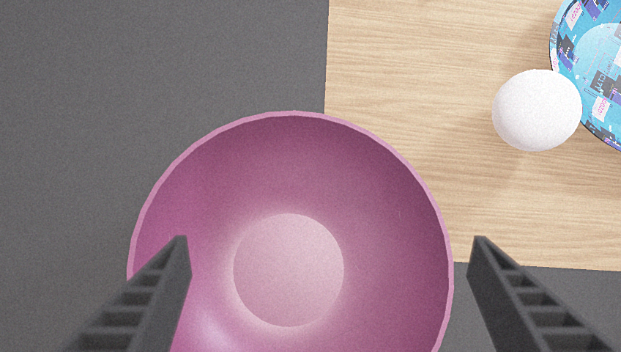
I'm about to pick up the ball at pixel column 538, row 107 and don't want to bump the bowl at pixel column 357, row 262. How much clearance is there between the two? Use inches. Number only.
3.4

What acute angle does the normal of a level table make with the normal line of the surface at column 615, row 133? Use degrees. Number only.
27

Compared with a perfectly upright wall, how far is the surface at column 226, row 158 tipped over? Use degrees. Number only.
32

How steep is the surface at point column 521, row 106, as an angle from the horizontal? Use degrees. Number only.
50

